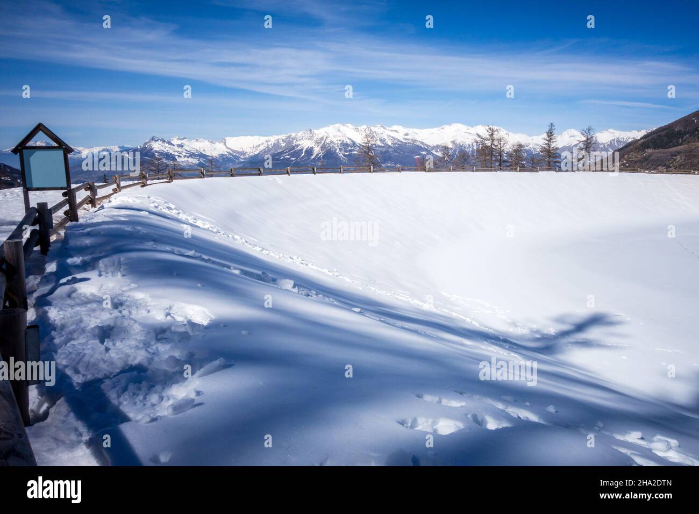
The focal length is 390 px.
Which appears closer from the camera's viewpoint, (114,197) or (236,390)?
(236,390)

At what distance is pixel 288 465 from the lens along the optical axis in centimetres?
319

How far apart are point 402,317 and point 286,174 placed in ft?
98.3

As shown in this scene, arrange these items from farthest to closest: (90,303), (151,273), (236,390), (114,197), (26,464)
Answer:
(114,197), (151,273), (90,303), (236,390), (26,464)

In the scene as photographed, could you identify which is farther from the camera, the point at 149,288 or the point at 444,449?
the point at 149,288

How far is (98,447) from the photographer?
3426 millimetres

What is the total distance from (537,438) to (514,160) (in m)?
81.6

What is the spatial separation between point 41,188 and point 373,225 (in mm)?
20053

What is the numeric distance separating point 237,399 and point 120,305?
3.03 m

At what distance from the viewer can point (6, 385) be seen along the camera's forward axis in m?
2.85

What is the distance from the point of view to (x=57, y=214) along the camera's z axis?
1553cm

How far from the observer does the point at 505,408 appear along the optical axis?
478 centimetres

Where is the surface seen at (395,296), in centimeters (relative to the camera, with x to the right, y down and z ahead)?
(171, 147, 1457)

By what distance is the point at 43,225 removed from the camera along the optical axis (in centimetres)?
862

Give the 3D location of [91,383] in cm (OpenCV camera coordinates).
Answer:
(-280, 137, 426)

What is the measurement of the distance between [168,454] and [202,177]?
3234cm

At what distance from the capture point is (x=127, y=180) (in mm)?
30500

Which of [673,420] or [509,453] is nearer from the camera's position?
[509,453]

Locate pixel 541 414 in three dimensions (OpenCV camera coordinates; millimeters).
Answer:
(2373, 1953, 4852)

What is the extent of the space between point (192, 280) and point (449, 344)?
5263 mm

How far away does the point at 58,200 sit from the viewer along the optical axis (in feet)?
62.0

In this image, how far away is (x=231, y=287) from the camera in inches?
293
